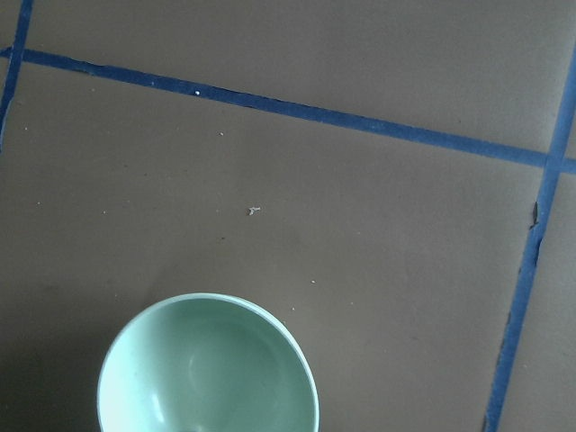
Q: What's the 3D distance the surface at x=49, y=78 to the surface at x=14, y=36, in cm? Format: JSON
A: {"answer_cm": 4}
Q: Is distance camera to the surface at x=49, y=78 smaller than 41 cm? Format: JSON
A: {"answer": true}
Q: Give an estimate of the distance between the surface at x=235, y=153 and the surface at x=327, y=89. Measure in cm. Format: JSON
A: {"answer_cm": 8}
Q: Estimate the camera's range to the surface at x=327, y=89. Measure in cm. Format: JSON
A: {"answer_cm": 29}
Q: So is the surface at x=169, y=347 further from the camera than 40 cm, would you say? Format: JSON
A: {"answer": false}
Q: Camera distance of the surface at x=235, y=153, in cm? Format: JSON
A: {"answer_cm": 30}
